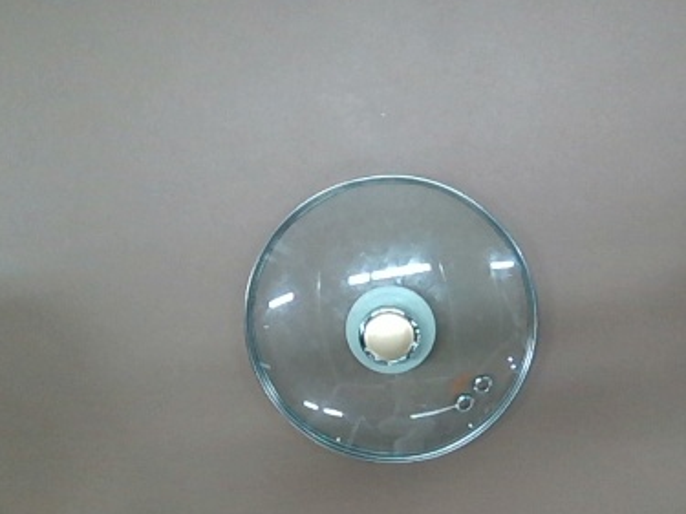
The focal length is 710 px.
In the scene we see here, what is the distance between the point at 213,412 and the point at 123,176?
207 millimetres

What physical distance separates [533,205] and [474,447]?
0.208 m

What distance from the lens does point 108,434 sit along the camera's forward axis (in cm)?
62.0

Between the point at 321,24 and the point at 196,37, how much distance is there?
0.324ft

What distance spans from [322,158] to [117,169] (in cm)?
16.6

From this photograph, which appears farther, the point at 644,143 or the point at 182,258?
the point at 182,258

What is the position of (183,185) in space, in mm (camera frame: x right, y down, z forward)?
(-126, -57, 595)

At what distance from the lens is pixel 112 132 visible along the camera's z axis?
1.963 feet

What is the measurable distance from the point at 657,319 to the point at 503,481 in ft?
0.618

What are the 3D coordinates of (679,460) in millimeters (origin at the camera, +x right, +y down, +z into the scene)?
(284, 172, 563)

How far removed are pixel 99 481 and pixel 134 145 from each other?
0.939 feet

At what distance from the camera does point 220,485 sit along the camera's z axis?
0.612 meters

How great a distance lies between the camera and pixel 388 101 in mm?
570

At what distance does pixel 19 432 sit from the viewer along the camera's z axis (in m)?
0.630

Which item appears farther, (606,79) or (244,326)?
(244,326)

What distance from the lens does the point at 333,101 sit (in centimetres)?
57.5

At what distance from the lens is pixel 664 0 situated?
537 mm

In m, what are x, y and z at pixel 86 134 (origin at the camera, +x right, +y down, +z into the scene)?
(-0.203, -0.097, 0.601)

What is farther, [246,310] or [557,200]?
[246,310]

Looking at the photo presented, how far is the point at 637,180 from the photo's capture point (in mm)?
551

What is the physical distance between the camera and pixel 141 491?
2.036 ft
